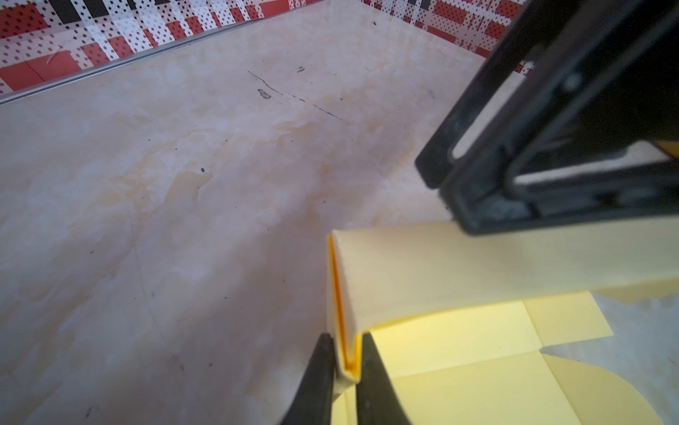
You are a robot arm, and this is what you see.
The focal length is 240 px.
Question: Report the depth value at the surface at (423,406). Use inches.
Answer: 5.8 inches

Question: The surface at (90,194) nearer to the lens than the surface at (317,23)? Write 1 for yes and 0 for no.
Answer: 1

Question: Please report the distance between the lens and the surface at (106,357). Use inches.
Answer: 5.5 inches

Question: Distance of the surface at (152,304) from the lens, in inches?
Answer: 6.2 inches

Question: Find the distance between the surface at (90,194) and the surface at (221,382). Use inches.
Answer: 7.0 inches

